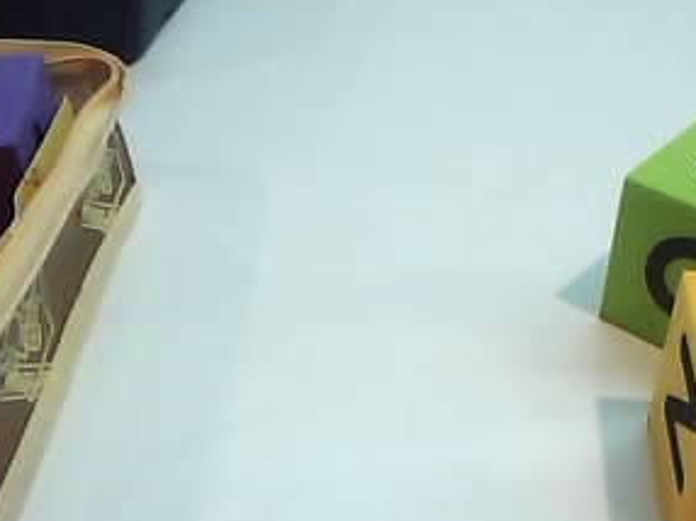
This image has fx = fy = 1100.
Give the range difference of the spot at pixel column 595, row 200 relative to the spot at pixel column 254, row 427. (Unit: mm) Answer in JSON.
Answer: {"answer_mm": 88}
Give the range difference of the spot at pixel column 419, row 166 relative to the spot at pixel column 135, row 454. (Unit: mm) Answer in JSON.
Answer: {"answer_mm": 112}
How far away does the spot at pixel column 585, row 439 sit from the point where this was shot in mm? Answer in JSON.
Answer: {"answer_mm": 284}
